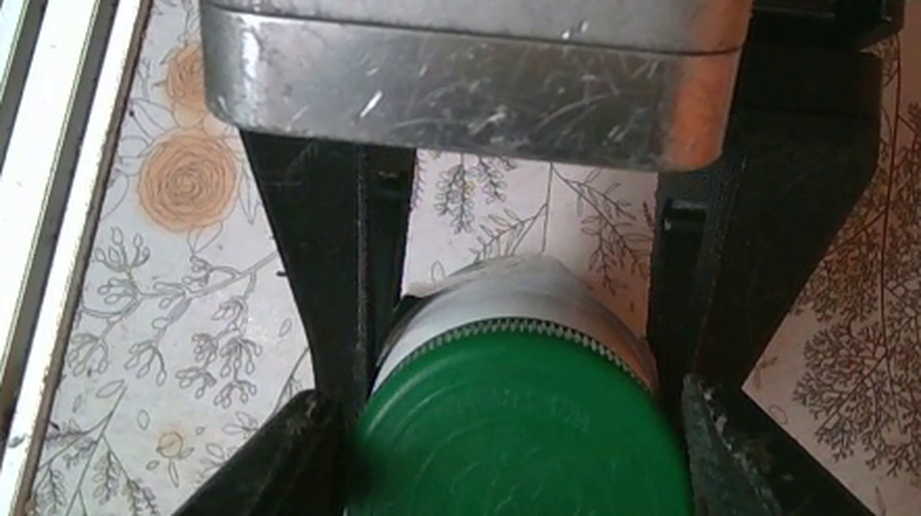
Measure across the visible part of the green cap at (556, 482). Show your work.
Actual size ≈ 3.7 cm
Edges: (357, 482), (686, 482)
Size in pixels = 686 - 357 = 329 px
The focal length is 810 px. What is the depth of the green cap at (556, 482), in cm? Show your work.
Depth = focal length · actual size / size in pixels = 810 · 3.7 / 329 = 9.1 cm
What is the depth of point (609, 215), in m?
0.294
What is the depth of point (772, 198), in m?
0.115
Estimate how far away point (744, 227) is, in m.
0.117
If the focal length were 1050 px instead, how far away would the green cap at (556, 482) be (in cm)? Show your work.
Depth = focal length · actual size / size in pixels = 1050 · 3.7 / 329 = 11.8 cm
